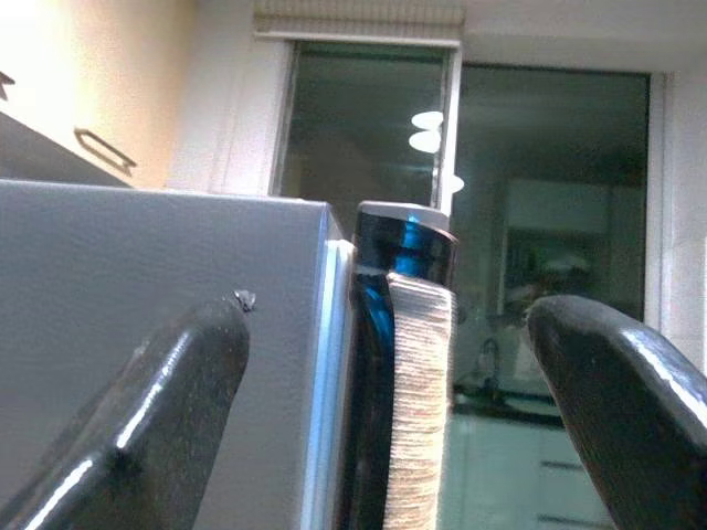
In this image, the depth of the surface at (551, 372) is roughly 0.08 metres.
In this image, the depth of the surface at (176, 465) is roughly 0.07 metres.
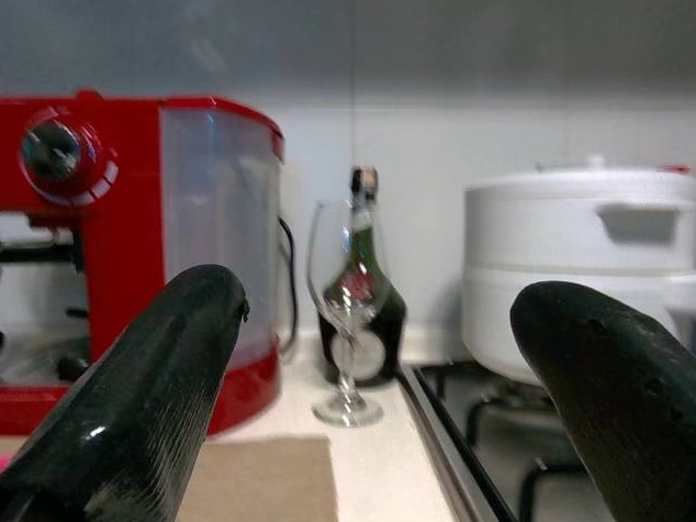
In this image, the depth of the surface at (647, 342) is roughly 0.07 metres.
In this image, the depth of the surface at (86, 214) is roughly 0.35 metres.
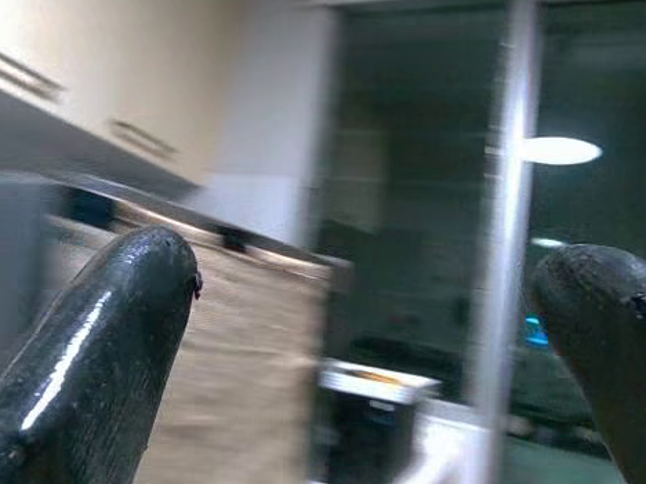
In this image, the depth of the surface at (44, 14) is roughly 0.87 metres.
In this image, the depth of the surface at (83, 284) is roughly 0.07 metres.
